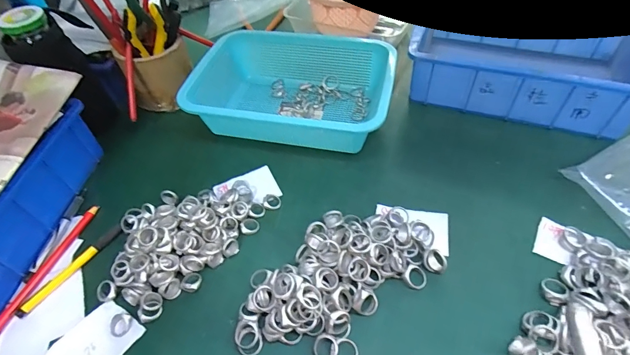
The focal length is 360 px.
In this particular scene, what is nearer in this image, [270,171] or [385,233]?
[385,233]

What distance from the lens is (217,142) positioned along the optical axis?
0.50 metres

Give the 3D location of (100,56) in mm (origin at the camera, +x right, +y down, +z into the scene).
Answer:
(-301, -170, 500)

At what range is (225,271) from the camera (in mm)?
380

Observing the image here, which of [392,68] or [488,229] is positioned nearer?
[488,229]

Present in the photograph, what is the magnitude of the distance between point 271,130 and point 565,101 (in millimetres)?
375

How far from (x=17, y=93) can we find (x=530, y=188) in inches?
23.51

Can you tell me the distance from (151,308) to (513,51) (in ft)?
2.14

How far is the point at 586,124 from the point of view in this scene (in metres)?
0.46

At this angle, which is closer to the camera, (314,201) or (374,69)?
(314,201)

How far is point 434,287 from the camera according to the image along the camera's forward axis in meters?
0.36

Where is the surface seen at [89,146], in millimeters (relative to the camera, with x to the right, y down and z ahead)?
(-296, -41, 468)

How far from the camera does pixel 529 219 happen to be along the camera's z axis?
398mm

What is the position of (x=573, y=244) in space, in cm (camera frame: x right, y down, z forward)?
(26.7, 6.9, 36.7)

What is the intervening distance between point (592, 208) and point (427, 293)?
0.714ft

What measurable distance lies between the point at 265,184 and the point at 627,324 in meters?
0.38

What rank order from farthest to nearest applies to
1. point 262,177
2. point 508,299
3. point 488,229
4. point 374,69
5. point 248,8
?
point 248,8 > point 374,69 > point 262,177 > point 488,229 > point 508,299

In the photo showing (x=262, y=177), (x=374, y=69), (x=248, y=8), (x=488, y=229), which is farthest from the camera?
(x=248, y=8)

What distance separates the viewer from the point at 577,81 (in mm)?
430

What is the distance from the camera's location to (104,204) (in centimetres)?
45.3

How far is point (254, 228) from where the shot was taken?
0.41 meters

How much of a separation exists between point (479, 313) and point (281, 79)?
42.6cm

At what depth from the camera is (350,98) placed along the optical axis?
1.765 ft
